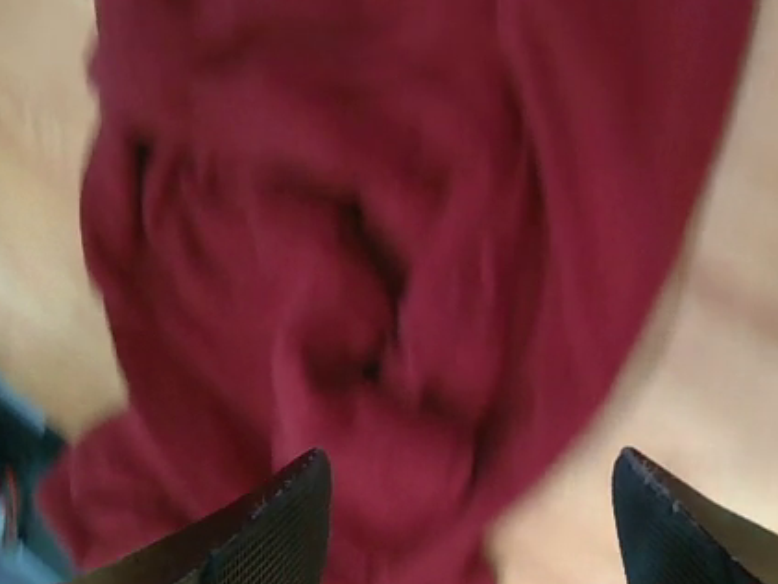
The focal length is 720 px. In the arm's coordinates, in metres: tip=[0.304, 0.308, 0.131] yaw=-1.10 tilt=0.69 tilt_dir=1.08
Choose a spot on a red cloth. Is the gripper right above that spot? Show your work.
Red cloth: pixel (398, 167)
Where the gripper would land: (611, 342)
Gap right in the image ~ -0.075 m
Gap up in the image ~ 0.056 m
Image right, in the arm's axes = (cos(yaw), sin(yaw)) = (cos(-1.10), sin(-1.10)) = (0.454, -0.891)
Image up, in the arm's axes = (-sin(yaw), cos(yaw)) = (0.891, 0.454)
Move = gap right * image right + gap up * image up = -0.075 * (0.454, -0.891) + 0.056 * (0.891, 0.454) = (0.016, 0.092) m
Goal = tip + move = (0.304, 0.308) + (0.016, 0.092) = (0.320, 0.400) m
Distance to move = sqrt(0.016**2 + 0.092**2) = 0.093 m
Lined up (within 0.02 m)? 0.093 >= 0.02, so no
